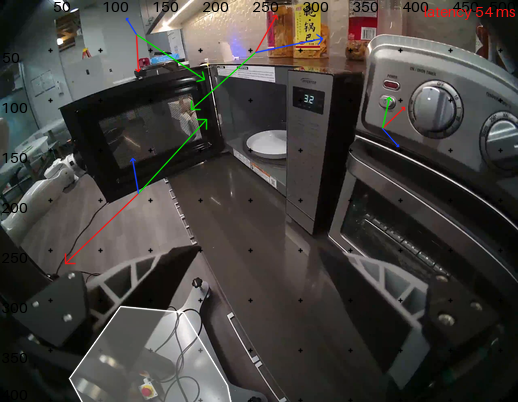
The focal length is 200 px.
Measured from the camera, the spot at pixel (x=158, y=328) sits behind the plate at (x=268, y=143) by 0.310 metres.
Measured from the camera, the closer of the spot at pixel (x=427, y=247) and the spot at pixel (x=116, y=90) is the spot at pixel (x=427, y=247).
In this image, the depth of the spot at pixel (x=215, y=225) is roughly 0.458 metres.
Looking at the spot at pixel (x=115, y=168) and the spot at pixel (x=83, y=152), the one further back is the spot at pixel (x=115, y=168).
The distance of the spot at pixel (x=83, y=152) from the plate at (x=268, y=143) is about 0.525 metres.
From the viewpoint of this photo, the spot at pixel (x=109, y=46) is 3.564 metres away.
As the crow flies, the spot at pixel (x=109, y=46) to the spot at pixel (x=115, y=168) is 5.405 metres.
